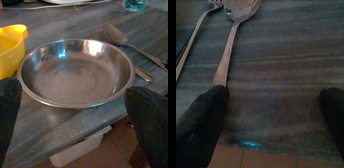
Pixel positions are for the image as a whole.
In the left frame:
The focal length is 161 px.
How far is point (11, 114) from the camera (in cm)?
8.3
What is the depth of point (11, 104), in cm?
8.2
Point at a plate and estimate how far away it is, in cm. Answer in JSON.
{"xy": [75, 74], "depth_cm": 25.5}
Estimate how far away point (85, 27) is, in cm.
39.8
